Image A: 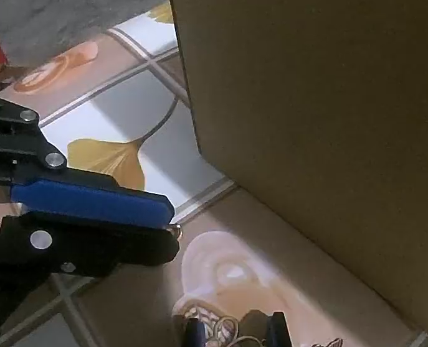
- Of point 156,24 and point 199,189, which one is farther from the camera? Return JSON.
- {"result": "point 156,24"}
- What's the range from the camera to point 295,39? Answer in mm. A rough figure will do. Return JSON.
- {"result_mm": 80}
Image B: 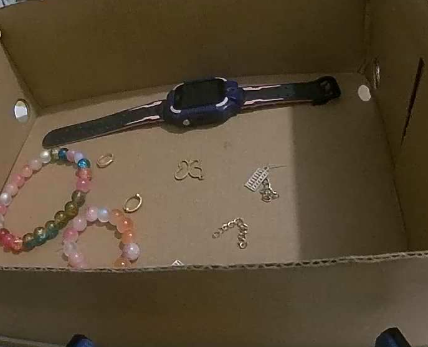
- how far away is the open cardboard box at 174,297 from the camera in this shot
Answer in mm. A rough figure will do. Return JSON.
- {"result_mm": 103}
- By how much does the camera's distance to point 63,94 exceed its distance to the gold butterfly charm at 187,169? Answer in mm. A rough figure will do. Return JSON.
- {"result_mm": 78}
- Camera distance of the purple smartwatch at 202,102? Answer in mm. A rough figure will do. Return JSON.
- {"result_mm": 269}
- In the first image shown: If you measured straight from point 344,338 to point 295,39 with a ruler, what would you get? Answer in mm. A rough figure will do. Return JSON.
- {"result_mm": 95}
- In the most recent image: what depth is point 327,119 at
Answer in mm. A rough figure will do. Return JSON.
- {"result_mm": 252}
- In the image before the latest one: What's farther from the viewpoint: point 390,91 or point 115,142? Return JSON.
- {"result": "point 115,142"}
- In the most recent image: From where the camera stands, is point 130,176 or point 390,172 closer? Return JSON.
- {"result": "point 390,172"}
